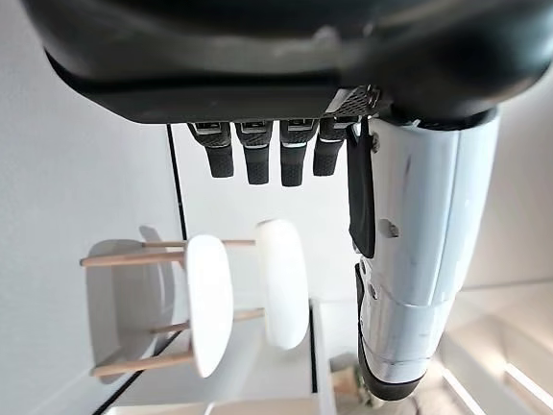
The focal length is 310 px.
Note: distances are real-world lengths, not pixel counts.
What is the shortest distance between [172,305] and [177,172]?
0.62 metres

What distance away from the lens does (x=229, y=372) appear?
91.2cm

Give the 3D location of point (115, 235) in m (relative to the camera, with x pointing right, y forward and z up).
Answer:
(-0.532, 1.017, -0.094)

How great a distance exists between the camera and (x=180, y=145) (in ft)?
4.85

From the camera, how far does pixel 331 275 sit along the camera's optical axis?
4.616 feet

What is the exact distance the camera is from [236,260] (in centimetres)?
144.2

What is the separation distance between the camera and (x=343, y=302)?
4.475 ft

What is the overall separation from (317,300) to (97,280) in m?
0.88

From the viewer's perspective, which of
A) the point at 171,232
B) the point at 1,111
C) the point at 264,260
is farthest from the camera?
the point at 171,232

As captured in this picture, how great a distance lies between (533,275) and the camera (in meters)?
1.32

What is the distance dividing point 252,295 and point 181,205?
0.56 metres

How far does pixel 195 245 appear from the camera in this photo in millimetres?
846

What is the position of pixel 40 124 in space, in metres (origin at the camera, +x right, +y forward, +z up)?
(-0.588, 0.761, 0.207)

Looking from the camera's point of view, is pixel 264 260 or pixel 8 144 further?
pixel 264 260

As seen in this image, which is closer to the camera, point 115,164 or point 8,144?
point 8,144

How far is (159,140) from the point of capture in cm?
140.5

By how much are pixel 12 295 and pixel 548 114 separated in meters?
1.88

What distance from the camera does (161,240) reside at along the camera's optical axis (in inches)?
52.25

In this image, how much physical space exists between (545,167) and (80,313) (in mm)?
1766

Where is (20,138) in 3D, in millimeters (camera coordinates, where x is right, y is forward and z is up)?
(-588, 701, 158)

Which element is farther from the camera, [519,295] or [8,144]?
[519,295]

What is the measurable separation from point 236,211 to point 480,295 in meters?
1.13

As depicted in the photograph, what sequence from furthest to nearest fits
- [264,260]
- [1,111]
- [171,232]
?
[171,232], [264,260], [1,111]
